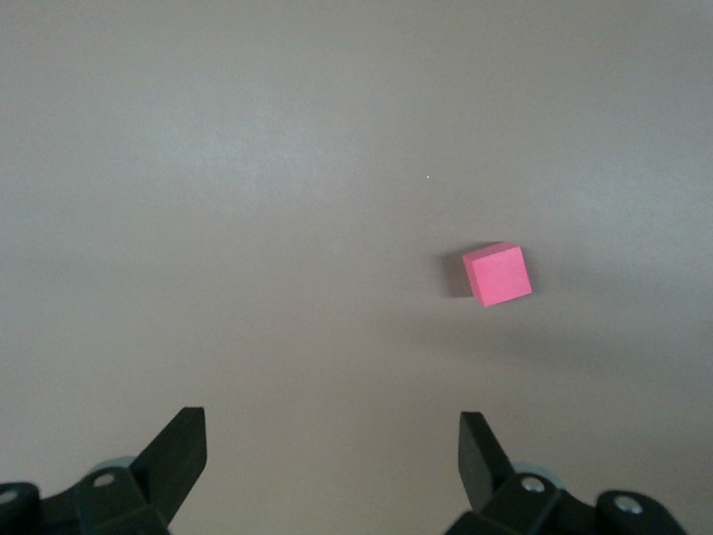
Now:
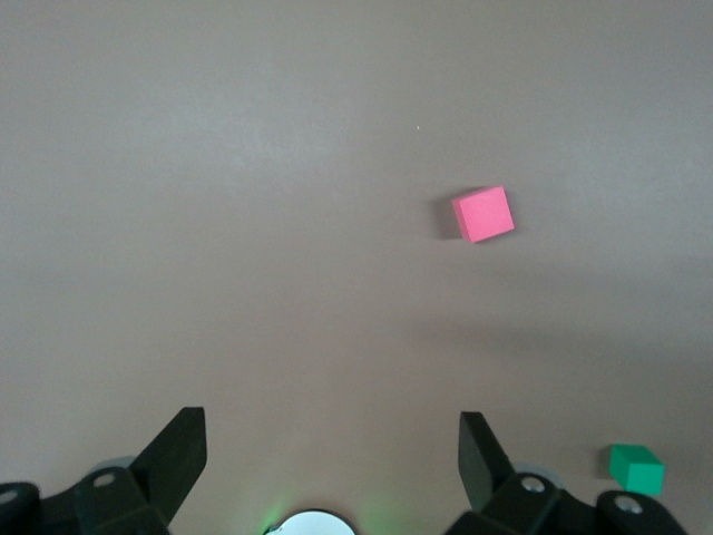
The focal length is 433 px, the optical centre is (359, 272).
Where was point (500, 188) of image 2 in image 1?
[517, 246]
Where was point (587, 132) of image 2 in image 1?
[611, 187]
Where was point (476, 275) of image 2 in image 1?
[486, 337]
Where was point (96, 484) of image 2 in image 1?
on the gripper
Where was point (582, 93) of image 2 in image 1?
[606, 145]
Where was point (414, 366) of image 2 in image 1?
[417, 431]
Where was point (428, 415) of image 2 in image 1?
[430, 484]
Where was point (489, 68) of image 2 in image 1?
[506, 116]
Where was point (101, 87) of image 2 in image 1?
[85, 123]
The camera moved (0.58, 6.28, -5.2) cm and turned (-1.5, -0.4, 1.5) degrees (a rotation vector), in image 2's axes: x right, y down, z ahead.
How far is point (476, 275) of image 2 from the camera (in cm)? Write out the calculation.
Match in image 1: (486, 337)
Lens distortion: small
Corrected for the turn = (486, 337) rotated by (1.5, 0.4, -1.5) degrees = (490, 322)
Parallax in y = 322 − 275 = 47 px
Pixels from centre = 322 − 272 = 50 px
Depth = (focal length × move down − pixels from centre × move ahead) / parallax = (433 × 6.28 − 50 × (-5.2)) / 47 = (2719.24 − (-260)) / 47 = 2979.24 / 47 = 63.4 cm
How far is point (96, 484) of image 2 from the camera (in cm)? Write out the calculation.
Match in image 1: it moves with the camera, so can't triangulate
Depth by eye ≈ 10.2 cm
